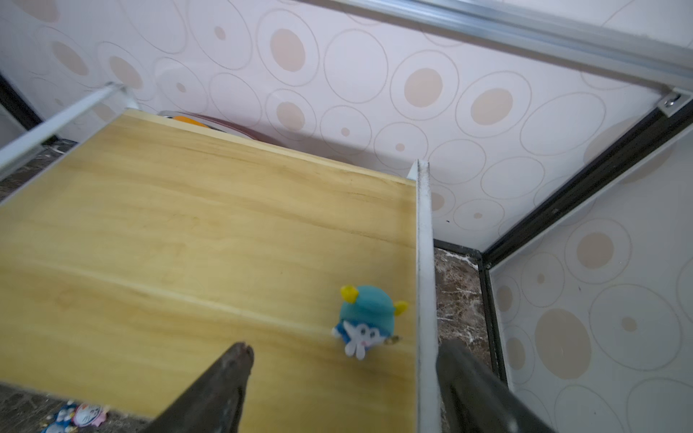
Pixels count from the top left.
Taken left-right from the claw, the blue figurine is located 8 mm to the right.
The blue figurine appears at a camera distance of 118 mm.
